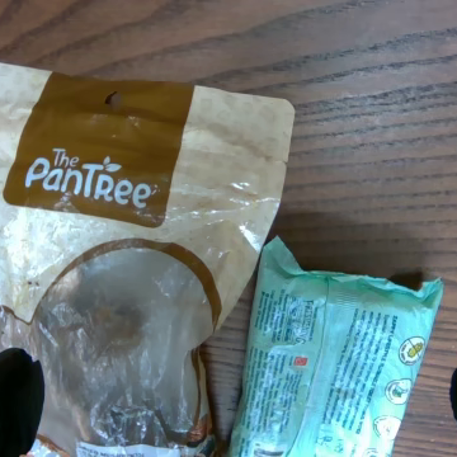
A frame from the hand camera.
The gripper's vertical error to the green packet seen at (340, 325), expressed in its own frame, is 1.4 in down.
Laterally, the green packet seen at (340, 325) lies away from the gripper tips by 1.7 in right.
